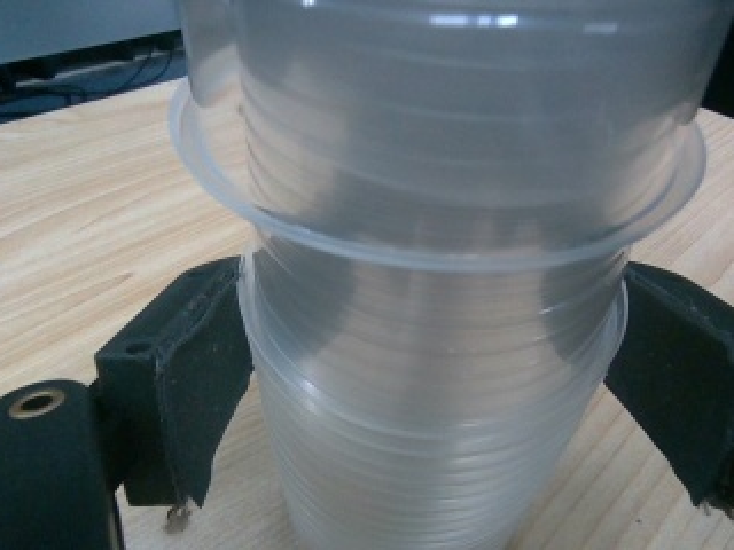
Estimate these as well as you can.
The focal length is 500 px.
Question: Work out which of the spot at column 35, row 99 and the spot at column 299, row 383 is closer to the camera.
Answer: Between the spot at column 35, row 99 and the spot at column 299, row 383, the lens is nearest to the spot at column 299, row 383.

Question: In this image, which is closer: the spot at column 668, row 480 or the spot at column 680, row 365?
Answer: Out of the spot at column 668, row 480 and the spot at column 680, row 365, closest to the camera is the spot at column 680, row 365.

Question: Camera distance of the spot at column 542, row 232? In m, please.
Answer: The image puts the spot at column 542, row 232 at a depth of 0.073m.

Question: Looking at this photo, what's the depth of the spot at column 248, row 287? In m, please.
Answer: Looking through the camera, the spot at column 248, row 287 is about 0.093m away.

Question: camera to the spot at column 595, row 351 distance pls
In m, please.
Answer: The depth of the spot at column 595, row 351 is 0.089m.

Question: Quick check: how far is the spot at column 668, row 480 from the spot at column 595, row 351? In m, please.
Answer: The distance of the spot at column 668, row 480 from the spot at column 595, row 351 is about 0.102m.

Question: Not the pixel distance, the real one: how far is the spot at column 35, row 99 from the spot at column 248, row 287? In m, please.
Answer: Going straight from the spot at column 35, row 99 to the spot at column 248, row 287 covers 2.029m.

